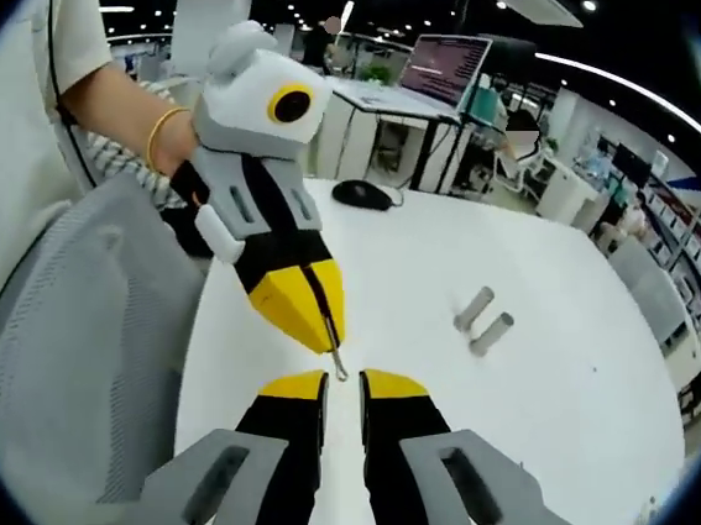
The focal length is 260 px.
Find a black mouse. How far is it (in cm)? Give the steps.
Position in the image: (360, 194)
Edges: (333, 188), (390, 200)
Apparent span = √((390 - 333)² + (200 - 188)²) = 58 px
Actual span ≈ 10.6 cm
Distance = focal length × actual span / apparent span = 260 × 10.6 / 58 = 47.5 cm
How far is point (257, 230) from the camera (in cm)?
12.7
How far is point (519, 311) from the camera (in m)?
0.33
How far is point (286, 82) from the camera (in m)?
0.11
